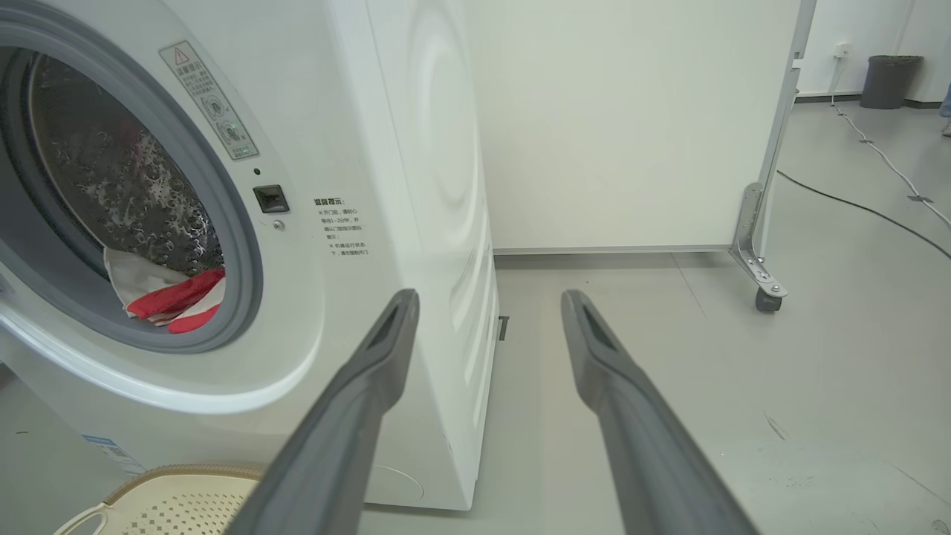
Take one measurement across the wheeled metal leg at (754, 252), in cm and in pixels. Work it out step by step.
Physical span ≈ 25.6 cm
Opposite edges: (743, 200), (767, 311)
Apparent span = √((767 − 743)² + (311 − 200)²) = 114 px
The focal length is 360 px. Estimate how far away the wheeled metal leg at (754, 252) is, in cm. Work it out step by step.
Depth = focal length × physical span ÷ apparent span = 360 × 25.6 ÷ 114 = 80.8 cm
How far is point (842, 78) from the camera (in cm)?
228.1
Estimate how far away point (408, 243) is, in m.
0.295
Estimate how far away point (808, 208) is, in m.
1.163
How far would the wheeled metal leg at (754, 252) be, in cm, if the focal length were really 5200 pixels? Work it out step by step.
Depth = focal length × physical span ÷ apparent span = 5200 × 25.6 ÷ 114 = 1167.7 cm
